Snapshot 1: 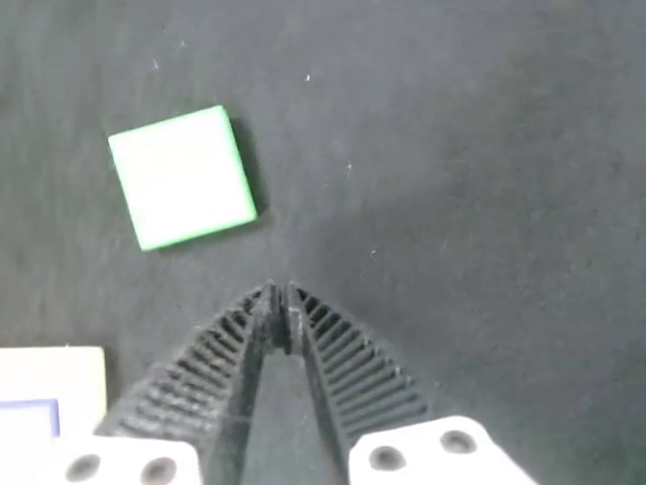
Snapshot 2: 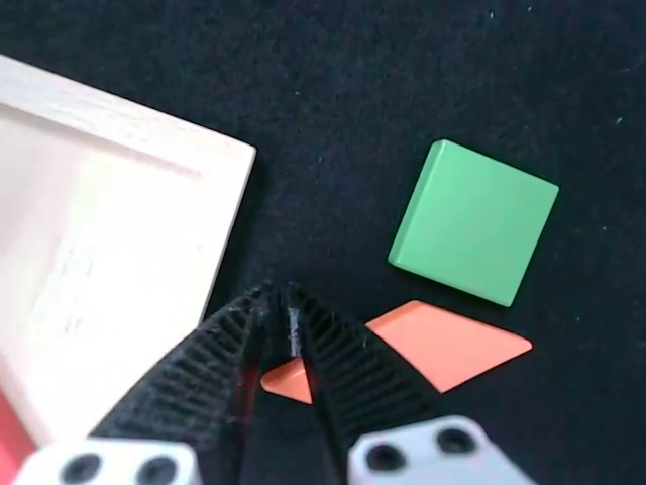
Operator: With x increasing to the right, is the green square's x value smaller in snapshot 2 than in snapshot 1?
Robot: no
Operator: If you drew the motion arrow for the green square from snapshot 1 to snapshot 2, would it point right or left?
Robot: right
